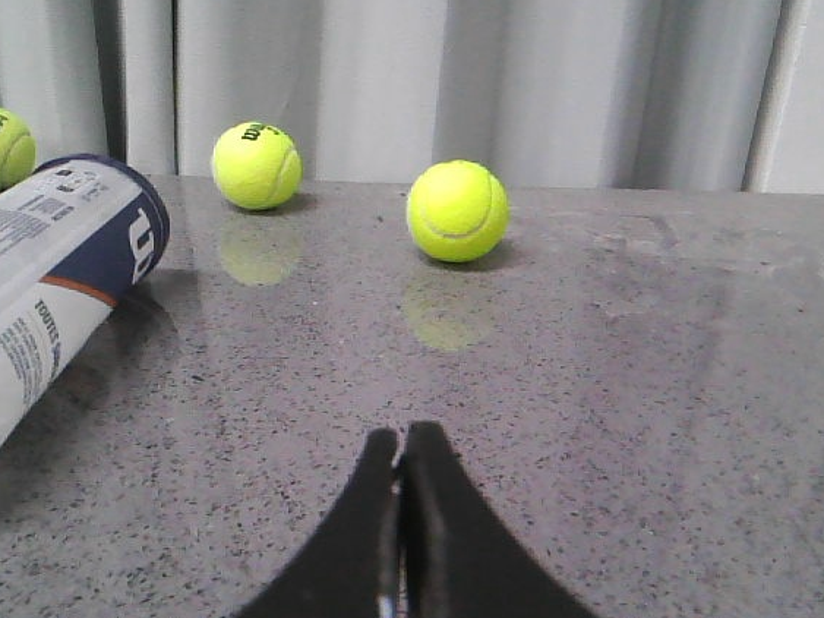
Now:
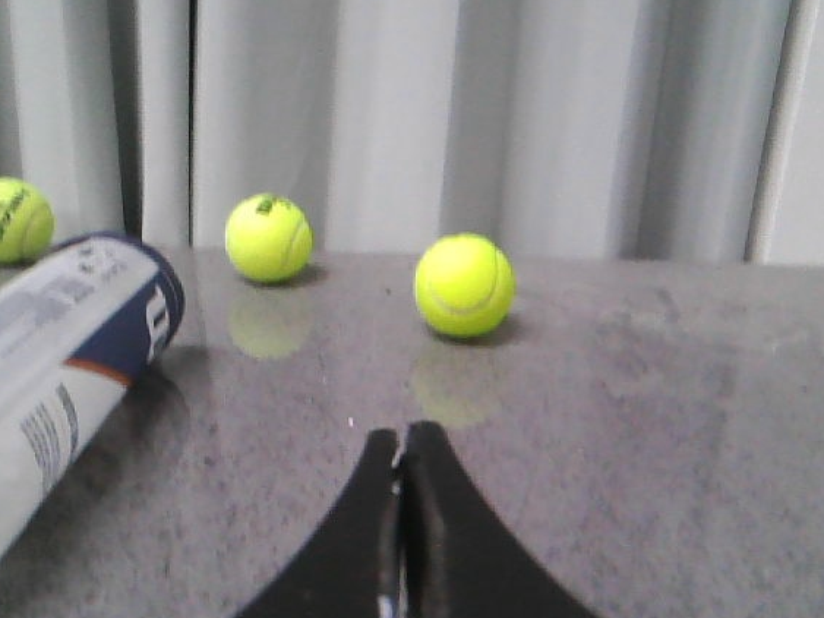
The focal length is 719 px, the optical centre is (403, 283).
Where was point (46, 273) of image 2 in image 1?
[23, 192]
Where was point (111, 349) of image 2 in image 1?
[93, 268]
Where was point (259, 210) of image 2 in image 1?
[247, 137]
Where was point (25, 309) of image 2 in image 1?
[1, 222]
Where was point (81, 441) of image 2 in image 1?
[63, 357]
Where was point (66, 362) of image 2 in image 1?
[45, 279]
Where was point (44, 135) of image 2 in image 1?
[23, 60]
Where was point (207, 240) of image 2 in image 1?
[194, 170]
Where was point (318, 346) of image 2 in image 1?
[308, 271]
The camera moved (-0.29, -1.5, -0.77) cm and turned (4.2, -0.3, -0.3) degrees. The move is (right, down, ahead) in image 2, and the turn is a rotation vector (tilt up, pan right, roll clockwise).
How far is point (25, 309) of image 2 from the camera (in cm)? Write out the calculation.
Match in image 1: (1, 222)
Lens distortion: small
Corrected for the turn = (1, 222) rotated by (-4.2, 0.3, 0.3) degrees = (8, 273)
Shift in y = 273 - 309 = -36 px
Pixels from centre = 273 - 283 = -10 px
Depth = (focal length · move down - pixels from centre · move ahead) / shift = (719 · (-1.5) - (-10) · (-0.77)) / (-36) = (-1078.5 - 7.7) / (-36) = -1086.2 / (-36) = 30.2 cm
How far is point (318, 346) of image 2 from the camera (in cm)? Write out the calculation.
Match in image 1: (308, 271)
Lens distortion: small
Corrected for the turn = (308, 271) rotated by (-4.2, 0.3, 0.3) degrees = (312, 323)
Shift in y = 323 - 346 = -23 px
Pixels from centre = 323 - 283 = 40 px
Depth = (focal length · move down - pixels from centre · move ahead) / shift = (719 · (-1.5) - 40 · (-0.77)) / (-23) = (-1078.5 - (-30.8)) / (-23) = -1047.7 / (-23) = 45.6 cm
